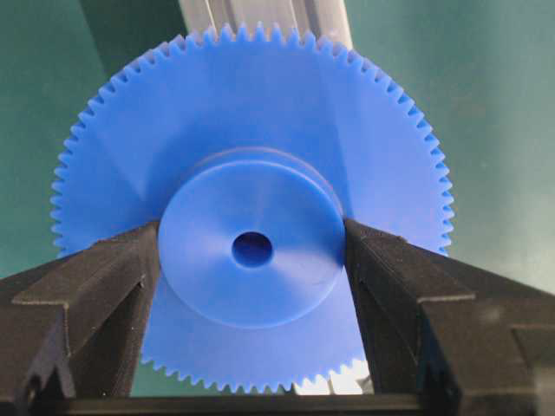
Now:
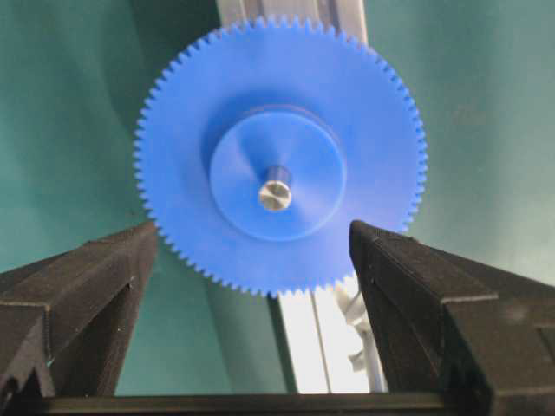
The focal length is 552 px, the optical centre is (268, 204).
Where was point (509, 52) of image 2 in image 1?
[551, 32]
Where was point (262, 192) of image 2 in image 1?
moved
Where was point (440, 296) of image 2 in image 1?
on the gripper
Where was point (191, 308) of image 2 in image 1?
hidden
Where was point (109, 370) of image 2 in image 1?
on the gripper
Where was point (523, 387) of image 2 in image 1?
on the gripper
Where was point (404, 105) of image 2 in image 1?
moved
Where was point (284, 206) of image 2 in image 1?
moved
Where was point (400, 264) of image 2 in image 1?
on the gripper
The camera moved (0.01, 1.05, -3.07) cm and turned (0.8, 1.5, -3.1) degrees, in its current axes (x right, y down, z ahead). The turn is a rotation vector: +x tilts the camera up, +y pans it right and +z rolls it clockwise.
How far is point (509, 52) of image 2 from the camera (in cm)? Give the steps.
Match in image 1: (551, 32)
Lens distortion: small
Corrected for the turn = (551, 32) rotated by (-0.8, -1.5, 3.1) degrees = (540, 57)
Shift in x = 540 − 509 = 31 px
Pixels from centre = 540 − 268 = 272 px
Depth = (focal length × move right − pixels from centre × move ahead) / shift = (552 × 0.01 − 272 × (-3.07)) / 31 = (5.52 − (-835.04)) / 31 = 840.56 / 31 = 27.1 cm
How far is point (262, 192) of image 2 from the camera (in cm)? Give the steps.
Match in image 1: it moved, so can't triangulate
Estimated depth ≈ 20.4 cm
